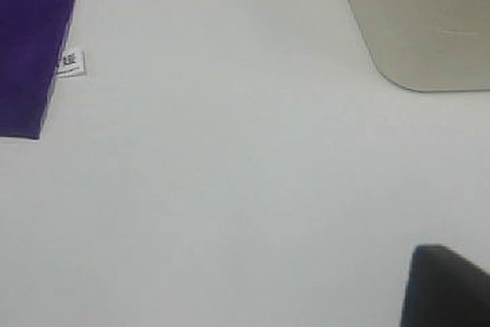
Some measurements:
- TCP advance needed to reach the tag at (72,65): 35.9 centimetres
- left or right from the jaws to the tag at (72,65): Left
